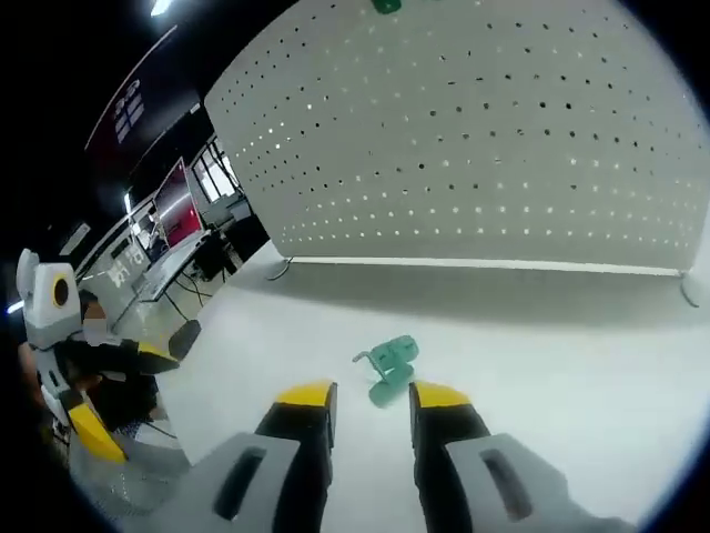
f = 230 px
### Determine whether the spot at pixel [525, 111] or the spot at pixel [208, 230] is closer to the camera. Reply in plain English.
Closer: the spot at pixel [525, 111]

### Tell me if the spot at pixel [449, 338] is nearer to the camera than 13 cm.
no

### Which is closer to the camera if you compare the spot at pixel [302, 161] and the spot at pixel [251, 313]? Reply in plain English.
The spot at pixel [302, 161] is closer to the camera.

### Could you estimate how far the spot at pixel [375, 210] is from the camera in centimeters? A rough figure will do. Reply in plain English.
The spot at pixel [375, 210] sits about 28 cm away.

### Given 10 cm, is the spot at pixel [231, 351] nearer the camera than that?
no

